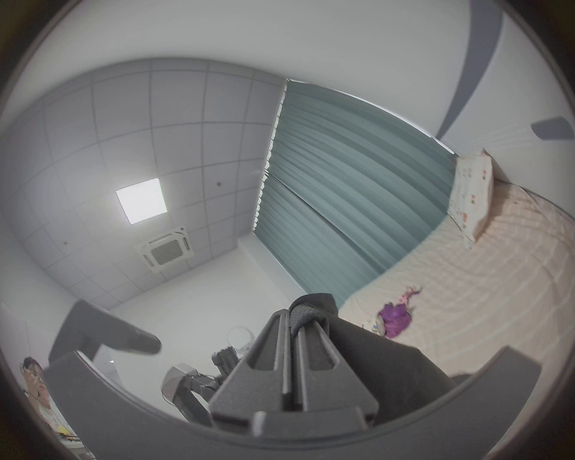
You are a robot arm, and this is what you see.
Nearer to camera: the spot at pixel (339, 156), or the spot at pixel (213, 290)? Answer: the spot at pixel (339, 156)
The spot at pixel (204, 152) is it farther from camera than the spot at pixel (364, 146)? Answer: yes
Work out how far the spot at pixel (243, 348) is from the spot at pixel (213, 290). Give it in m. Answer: about 1.37 m
